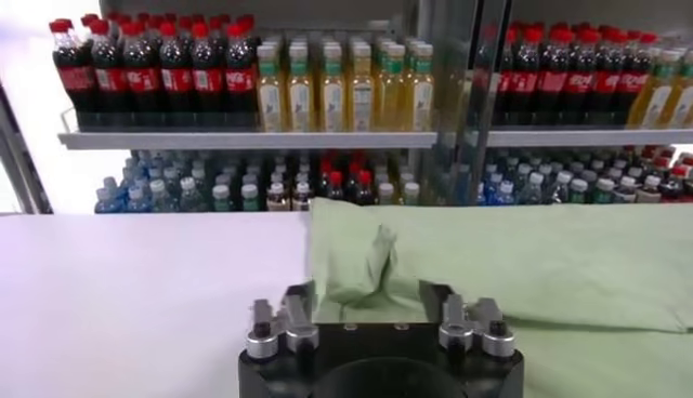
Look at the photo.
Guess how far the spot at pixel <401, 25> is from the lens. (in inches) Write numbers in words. Forty-four inches.
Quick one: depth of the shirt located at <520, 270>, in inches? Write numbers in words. Twelve inches.
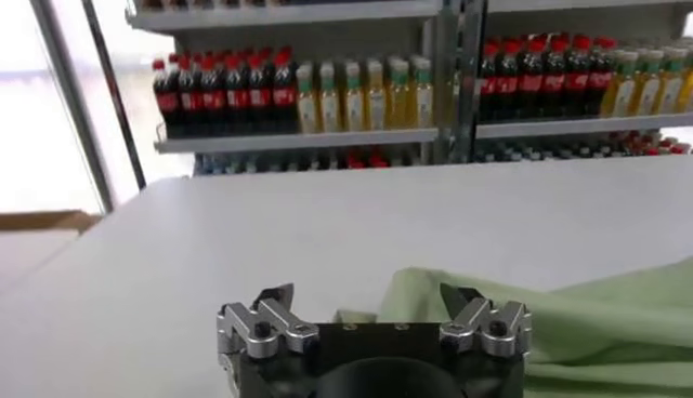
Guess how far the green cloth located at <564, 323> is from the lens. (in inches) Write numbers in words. Ten inches.
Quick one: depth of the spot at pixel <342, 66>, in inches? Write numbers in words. Forty-five inches.
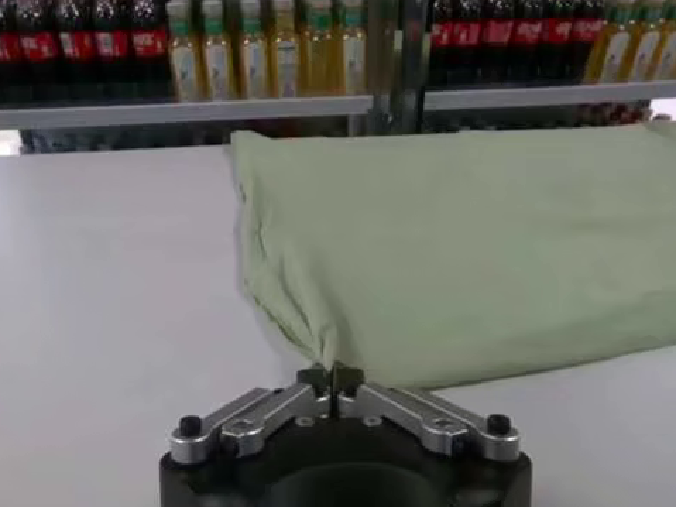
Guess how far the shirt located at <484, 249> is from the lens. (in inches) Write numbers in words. Fourteen inches.
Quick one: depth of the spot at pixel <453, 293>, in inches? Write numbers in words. Twelve inches.
